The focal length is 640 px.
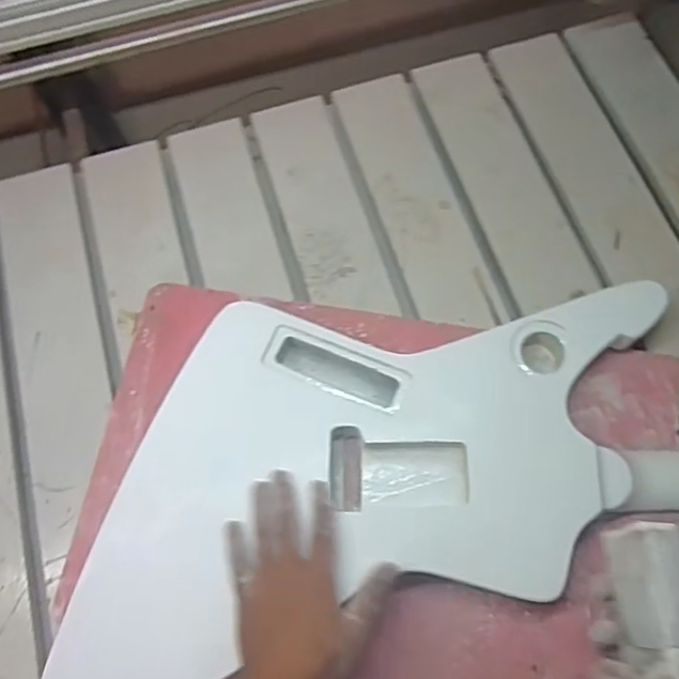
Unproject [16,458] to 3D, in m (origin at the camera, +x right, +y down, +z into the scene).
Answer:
(-0.320, 0.117, 0.632)

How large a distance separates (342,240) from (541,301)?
22.3 cm

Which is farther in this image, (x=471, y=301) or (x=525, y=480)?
(x=471, y=301)

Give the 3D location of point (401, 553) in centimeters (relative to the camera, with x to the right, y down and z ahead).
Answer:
(5.4, 18.5, 55.5)

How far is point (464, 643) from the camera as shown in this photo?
1.821 ft

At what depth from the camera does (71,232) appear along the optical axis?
0.719 metres

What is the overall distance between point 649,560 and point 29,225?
2.264ft

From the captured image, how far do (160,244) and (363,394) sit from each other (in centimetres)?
29.2

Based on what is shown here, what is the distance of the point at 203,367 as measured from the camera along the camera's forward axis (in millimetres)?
595

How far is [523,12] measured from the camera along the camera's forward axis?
0.987m

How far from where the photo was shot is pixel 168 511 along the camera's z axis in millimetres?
575

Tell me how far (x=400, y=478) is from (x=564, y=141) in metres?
0.439

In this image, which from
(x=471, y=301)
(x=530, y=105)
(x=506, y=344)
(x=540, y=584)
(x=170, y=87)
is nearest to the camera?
(x=540, y=584)

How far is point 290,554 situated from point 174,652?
0.145m

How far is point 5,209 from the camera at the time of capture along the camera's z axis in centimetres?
72.9

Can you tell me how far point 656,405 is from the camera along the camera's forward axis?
61.7 cm

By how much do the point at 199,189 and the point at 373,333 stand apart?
0.270 m

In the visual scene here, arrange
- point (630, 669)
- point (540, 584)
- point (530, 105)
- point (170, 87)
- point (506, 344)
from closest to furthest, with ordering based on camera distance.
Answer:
point (630, 669)
point (540, 584)
point (506, 344)
point (530, 105)
point (170, 87)

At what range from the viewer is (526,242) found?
69.2 cm

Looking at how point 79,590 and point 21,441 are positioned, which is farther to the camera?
point 21,441

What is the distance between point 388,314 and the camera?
2.167 ft

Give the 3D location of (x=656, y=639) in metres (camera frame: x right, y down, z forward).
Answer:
(0.198, 0.188, 0.404)

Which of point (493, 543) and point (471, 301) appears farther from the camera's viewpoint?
point (471, 301)
